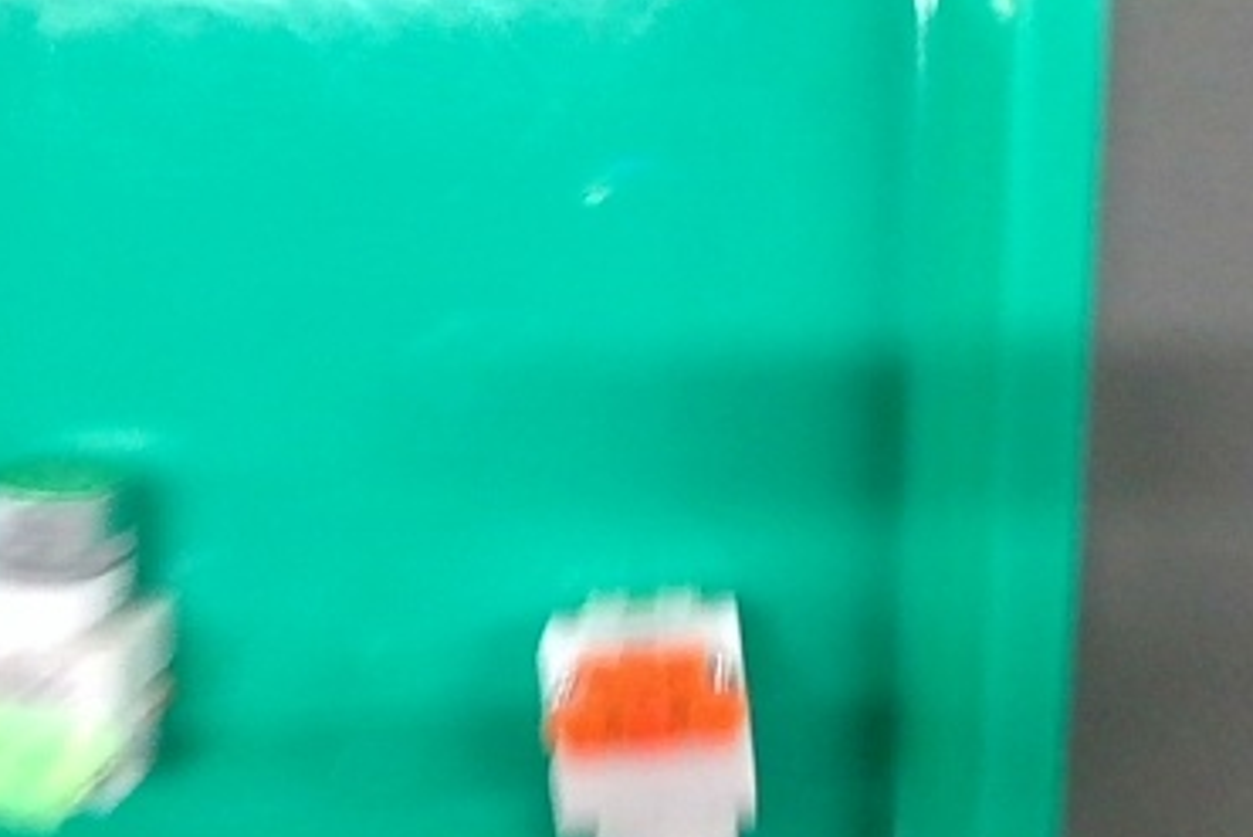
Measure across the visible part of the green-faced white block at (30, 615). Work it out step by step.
Physical span ~ 6.5 cm
Edges: (30, 486), (30, 828)
Span in the image = 828 - 486 = 342 px
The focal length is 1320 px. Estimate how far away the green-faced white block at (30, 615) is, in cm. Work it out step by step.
Depth = focal length * physical span / span in the image = 1320 * 6.5 / 342 = 25.1 cm
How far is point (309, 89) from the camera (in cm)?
23.8
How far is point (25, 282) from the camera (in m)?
0.25
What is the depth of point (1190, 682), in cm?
26.7
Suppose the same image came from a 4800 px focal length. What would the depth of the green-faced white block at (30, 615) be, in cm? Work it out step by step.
Depth = focal length * physical span / span in the image = 4800 * 6.5 / 342 = 91.2 cm
